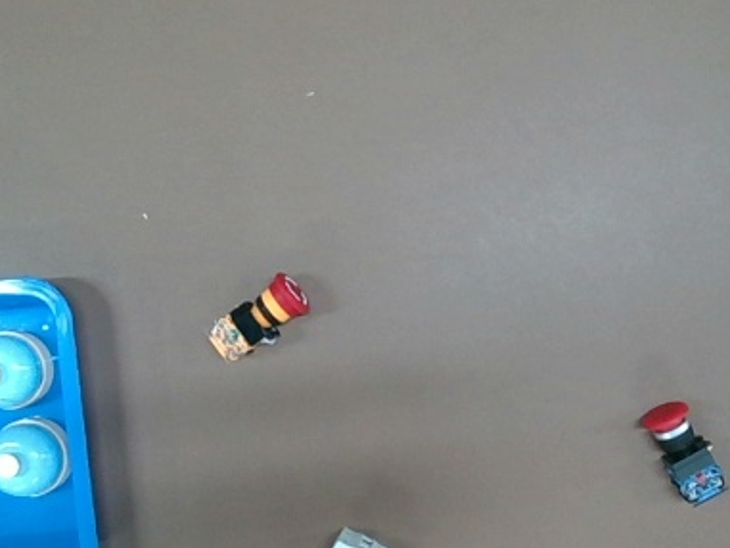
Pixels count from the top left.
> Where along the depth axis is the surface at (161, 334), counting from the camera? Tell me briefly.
Roughly 62.9 cm.
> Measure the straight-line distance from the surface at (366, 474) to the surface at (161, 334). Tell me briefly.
Best guess: 20.5 cm.
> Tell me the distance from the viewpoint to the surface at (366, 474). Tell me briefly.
I'd say 60.7 cm.
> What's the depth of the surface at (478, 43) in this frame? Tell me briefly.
Approximately 60.1 cm.
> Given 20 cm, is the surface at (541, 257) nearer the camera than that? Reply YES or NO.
NO
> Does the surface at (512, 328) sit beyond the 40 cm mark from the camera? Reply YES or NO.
YES
